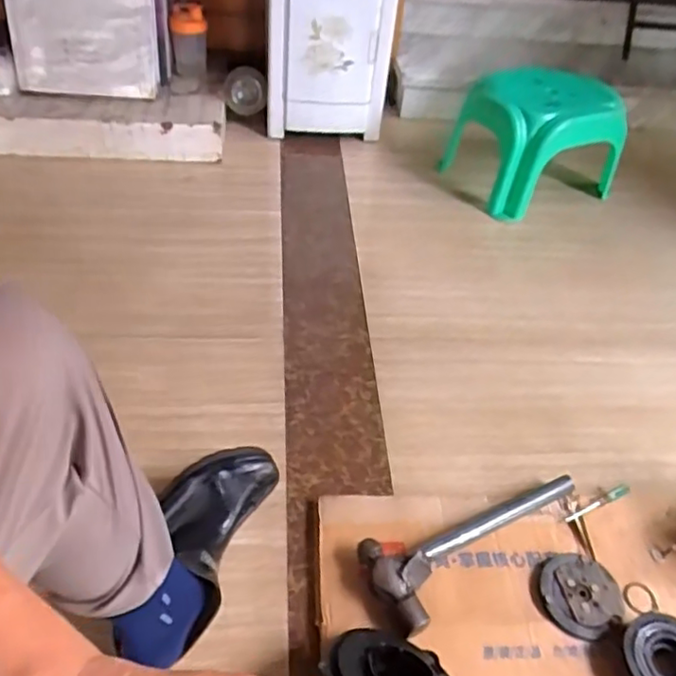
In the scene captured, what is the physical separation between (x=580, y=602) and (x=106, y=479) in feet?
1.973

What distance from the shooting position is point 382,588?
2.384 ft

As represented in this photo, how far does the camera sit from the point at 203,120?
1.417 m

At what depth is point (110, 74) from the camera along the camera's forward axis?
4.532 ft

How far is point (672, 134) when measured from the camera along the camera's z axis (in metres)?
1.852

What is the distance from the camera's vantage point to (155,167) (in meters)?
1.427

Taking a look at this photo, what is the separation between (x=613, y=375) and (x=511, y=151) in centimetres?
57.3

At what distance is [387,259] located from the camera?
4.241 feet

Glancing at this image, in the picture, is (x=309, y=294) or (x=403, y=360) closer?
(x=403, y=360)

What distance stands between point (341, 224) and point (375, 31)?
1.596 feet

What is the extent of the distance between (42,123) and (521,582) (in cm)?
128.1

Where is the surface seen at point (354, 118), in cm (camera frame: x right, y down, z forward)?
(4.2, -55.6, 157.5)

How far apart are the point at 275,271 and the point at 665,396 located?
29.10 inches

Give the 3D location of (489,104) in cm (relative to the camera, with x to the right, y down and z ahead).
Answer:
(34.0, -52.2, 139.0)

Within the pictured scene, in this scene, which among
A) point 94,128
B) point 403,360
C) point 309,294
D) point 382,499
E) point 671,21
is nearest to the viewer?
point 382,499

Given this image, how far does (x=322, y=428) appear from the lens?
0.947m

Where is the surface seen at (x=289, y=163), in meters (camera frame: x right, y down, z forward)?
(-0.118, -0.422, 1.502)

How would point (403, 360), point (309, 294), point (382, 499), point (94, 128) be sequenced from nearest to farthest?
point (382, 499), point (403, 360), point (309, 294), point (94, 128)

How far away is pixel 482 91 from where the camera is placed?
1.441 metres

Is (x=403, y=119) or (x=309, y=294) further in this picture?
(x=403, y=119)

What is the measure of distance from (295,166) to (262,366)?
64.8 centimetres

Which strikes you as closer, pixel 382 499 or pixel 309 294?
pixel 382 499

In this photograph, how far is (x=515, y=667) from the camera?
0.713 metres
